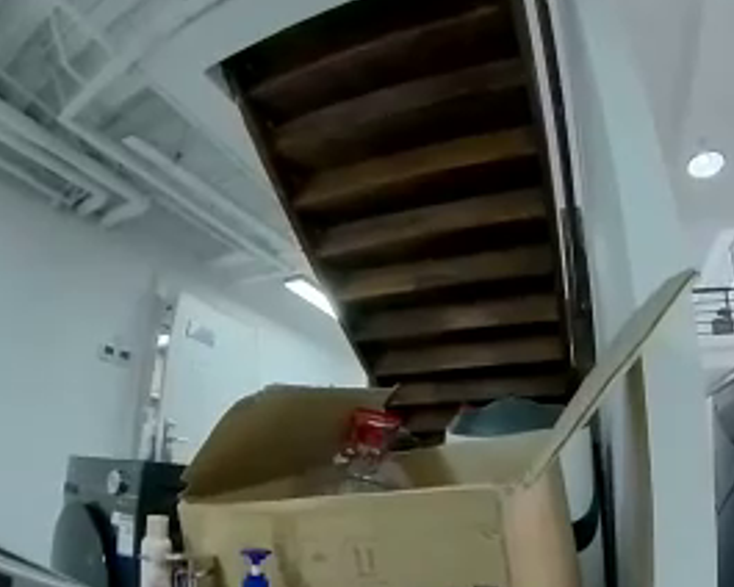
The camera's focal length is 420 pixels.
In camera coordinates, point [710, 206] has a depth of 4.5 m.
A straight line from point [339, 242] to point [475, 405] would be 1.2 m long.
Point [339, 242] appears at a camera distance of 2.2 m.
Along the camera's viewing axis, point [477, 150] is 1.7 m out.
